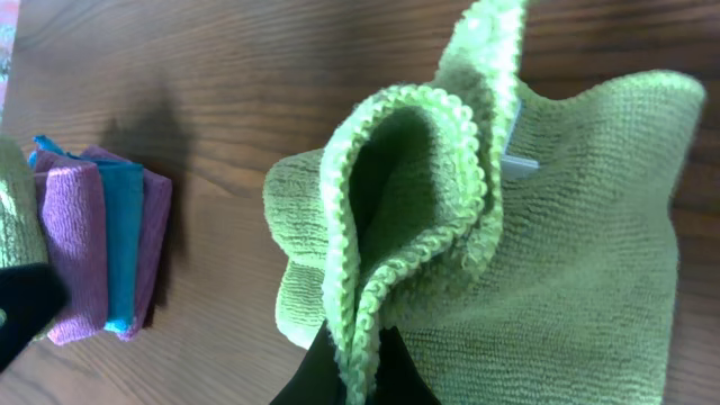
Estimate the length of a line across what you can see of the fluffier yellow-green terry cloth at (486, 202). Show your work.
True span ≈ 17.6 cm
Edges: (266, 202), (667, 202)
Span in pixels = 667 − 266 = 401 px
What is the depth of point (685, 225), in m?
0.129
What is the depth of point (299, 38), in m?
0.238
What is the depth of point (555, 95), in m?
0.154
